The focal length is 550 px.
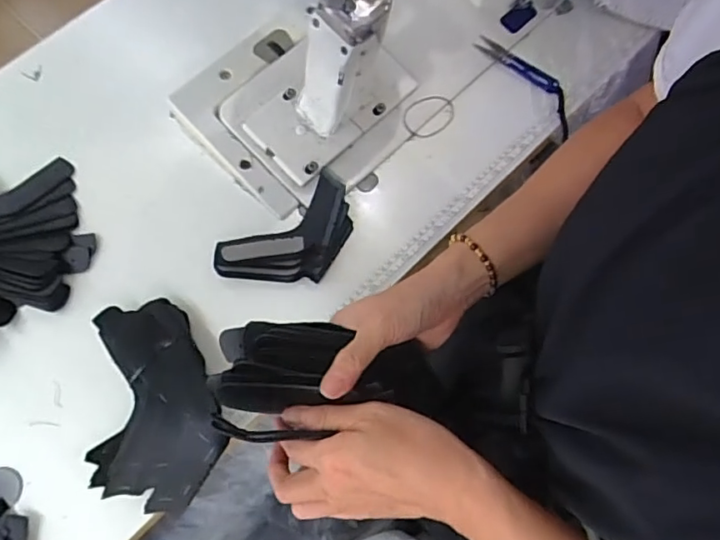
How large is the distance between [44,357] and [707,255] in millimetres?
614

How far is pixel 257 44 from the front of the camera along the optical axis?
70.1cm

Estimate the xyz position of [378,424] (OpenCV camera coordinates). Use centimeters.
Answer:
(1.1, 9.3, 33.1)

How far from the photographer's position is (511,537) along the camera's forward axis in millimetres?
305

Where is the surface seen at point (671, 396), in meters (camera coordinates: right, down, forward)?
(0.127, 0.051, 0.224)

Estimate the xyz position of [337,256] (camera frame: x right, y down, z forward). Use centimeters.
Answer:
(-2.6, -1.6, 62.7)

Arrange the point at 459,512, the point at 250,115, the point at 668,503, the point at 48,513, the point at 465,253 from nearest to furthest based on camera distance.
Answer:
the point at 668,503 → the point at 459,512 → the point at 465,253 → the point at 48,513 → the point at 250,115

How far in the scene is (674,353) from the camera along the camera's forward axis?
22.3 cm

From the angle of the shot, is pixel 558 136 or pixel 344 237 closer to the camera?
pixel 344 237

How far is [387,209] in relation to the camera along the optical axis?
0.658 meters

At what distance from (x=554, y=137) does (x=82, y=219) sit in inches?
23.01

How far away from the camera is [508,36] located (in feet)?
2.456

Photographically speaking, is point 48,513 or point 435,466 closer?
point 435,466

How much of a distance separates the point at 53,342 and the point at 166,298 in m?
0.129

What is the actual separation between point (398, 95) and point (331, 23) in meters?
0.207

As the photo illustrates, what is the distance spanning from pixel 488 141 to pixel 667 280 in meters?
0.496

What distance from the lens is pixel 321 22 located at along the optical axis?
0.522 metres

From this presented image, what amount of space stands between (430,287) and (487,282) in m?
0.048

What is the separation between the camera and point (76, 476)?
0.550 metres

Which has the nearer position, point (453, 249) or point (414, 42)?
point (453, 249)

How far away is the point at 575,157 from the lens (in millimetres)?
412

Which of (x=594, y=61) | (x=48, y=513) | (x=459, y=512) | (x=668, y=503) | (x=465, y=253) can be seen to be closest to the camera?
(x=668, y=503)

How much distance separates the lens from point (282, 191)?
65.1cm
